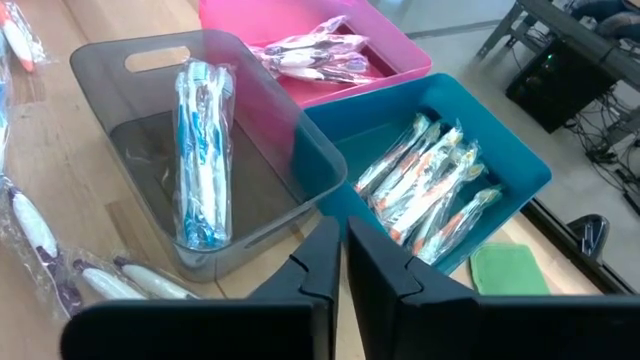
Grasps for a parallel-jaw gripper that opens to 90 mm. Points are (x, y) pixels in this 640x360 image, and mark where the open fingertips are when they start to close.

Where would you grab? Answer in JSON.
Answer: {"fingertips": [[156, 190], [244, 157]]}

